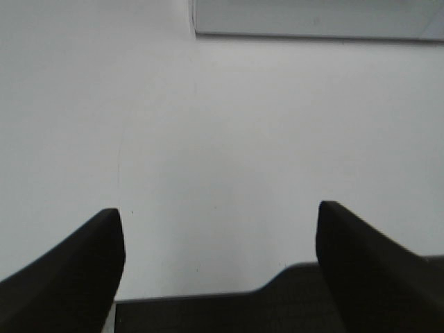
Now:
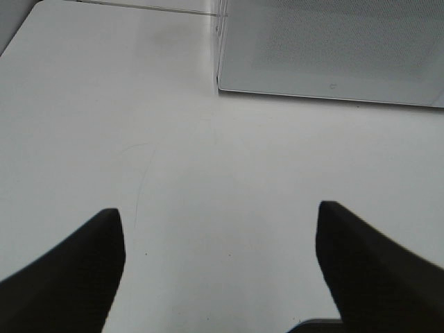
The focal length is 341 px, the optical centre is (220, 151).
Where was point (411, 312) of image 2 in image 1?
on the gripper
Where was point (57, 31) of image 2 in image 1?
out of view
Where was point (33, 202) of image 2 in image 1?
out of view
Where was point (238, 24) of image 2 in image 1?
out of view
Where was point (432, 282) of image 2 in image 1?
on the gripper
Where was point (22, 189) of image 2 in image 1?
out of view
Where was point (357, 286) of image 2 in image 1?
on the gripper
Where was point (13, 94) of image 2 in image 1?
out of view
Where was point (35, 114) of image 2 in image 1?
out of view
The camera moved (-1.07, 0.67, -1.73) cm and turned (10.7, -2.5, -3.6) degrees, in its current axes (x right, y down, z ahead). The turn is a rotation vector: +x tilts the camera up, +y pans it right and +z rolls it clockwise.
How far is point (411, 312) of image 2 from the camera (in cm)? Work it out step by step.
In image 1: it moves with the camera, so can't triangulate
Estimated depth ≈ 6.7 cm
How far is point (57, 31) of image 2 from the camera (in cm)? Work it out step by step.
In image 1: out of view, so can't triangulate
Estimated depth ≈ 50.0 cm
